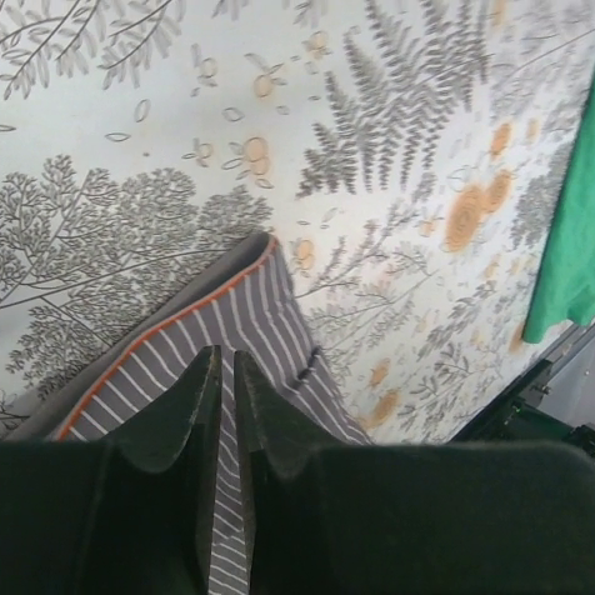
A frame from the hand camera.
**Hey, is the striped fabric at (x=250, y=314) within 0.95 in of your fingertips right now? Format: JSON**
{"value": false}

